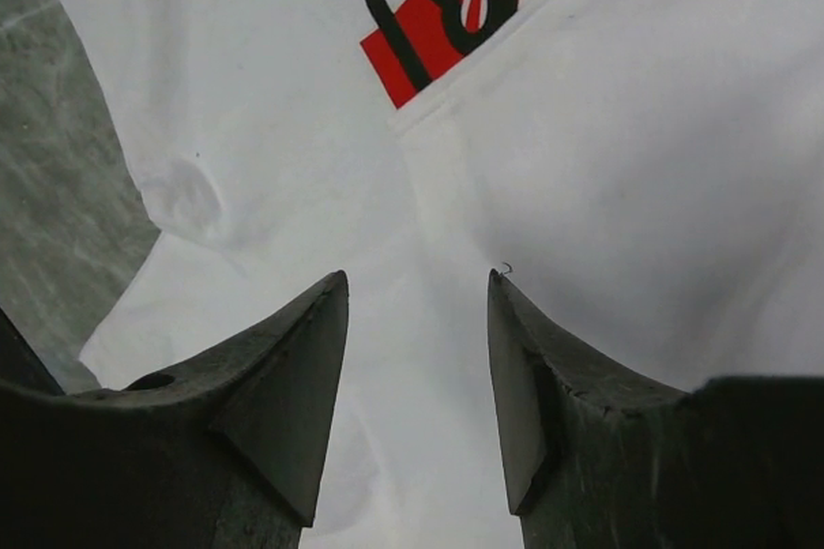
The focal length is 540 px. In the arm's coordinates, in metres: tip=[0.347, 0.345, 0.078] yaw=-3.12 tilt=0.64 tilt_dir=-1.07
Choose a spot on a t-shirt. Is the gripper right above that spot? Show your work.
T-shirt: at (413, 93)
Where the gripper would land: (471, 223)
Gap right in the image ≈ -0.022 m
Gap up in the image ≈ 0.047 m
Image right, in the arm's axes = (cos(yaw), sin(yaw)) = (cos(-3.12), sin(-3.12)) = (-1.000, -0.022)
Image up, in the arm's axes = (-sin(yaw), cos(yaw)) = (0.022, -1.000)
Move = gap right · image right + gap up · image up = -0.022 · (-1.000, -0.022) + 0.047 · (0.022, -1.000) = (0.023, -0.047) m
New position = tip + move = (0.347, 0.345) + (0.023, -0.047) = (0.370, 0.298) m
Length of the move = √(0.023² + (-0.047)²) = 0.052 m
Lined up (within 0.02 m)? 0.052 ≥ 0.02, so no
